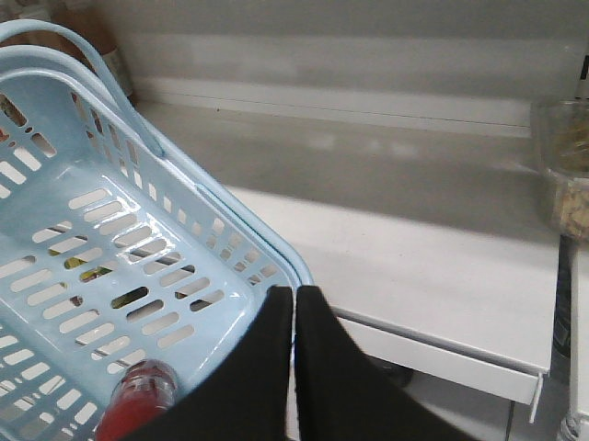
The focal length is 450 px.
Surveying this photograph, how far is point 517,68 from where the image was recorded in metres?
0.536

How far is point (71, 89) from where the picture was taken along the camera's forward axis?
31.9 centimetres

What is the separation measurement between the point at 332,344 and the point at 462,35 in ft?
1.802

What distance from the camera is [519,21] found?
506 millimetres

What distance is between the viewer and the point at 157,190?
1.196 ft

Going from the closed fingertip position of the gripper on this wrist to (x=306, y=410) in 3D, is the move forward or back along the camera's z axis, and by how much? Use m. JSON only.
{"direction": "back", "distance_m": 0.043}

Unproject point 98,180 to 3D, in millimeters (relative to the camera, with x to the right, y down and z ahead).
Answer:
(-176, -23, 405)

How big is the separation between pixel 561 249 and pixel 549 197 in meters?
0.055

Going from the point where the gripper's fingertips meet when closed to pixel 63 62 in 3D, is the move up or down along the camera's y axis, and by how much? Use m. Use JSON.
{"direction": "up", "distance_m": 0.126}

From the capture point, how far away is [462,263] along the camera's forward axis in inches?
16.50

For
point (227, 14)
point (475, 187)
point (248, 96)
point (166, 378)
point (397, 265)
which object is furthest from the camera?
point (248, 96)

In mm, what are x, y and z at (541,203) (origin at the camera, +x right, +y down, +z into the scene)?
(258, -3, 476)

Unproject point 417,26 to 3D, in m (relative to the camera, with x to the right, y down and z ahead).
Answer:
(0.152, -0.225, 0.564)

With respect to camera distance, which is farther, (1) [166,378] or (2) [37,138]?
(2) [37,138]

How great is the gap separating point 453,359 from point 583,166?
0.622 feet

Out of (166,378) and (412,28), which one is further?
(412,28)

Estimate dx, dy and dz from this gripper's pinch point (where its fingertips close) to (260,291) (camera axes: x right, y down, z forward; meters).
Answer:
(-0.025, 0.034, 0.217)

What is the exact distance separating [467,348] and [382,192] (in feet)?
0.734

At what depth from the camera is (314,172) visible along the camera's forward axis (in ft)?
1.935

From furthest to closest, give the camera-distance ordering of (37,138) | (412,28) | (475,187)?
1. (412,28)
2. (475,187)
3. (37,138)

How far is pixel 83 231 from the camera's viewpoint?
380 mm

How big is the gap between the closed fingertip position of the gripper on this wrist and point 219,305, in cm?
26.5

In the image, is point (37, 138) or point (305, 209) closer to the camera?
point (37, 138)

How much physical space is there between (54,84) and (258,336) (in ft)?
0.984

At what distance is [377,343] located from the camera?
37.9cm

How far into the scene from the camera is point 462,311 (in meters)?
0.375

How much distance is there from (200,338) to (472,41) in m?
0.456
